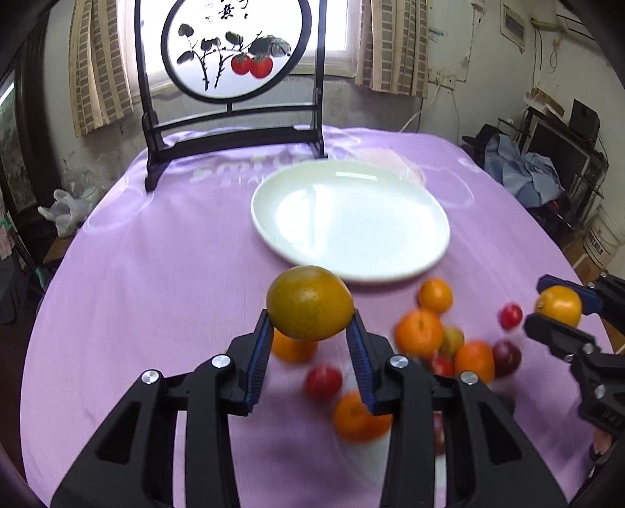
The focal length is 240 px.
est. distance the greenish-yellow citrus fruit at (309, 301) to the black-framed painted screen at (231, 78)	43.6 centimeters
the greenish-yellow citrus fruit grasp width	3.7 centimeters
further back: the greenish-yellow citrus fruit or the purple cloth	the purple cloth
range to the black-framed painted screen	33.0 centimeters
